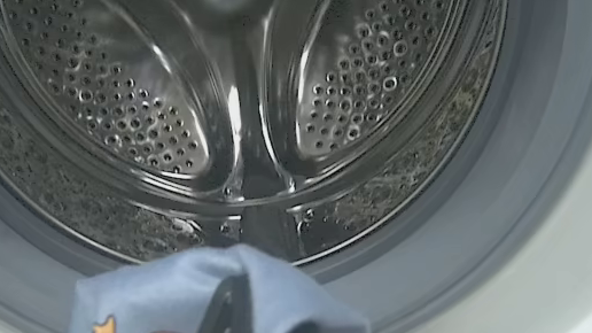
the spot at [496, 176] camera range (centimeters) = 28.3
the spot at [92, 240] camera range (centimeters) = 33.6
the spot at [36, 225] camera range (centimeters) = 31.0
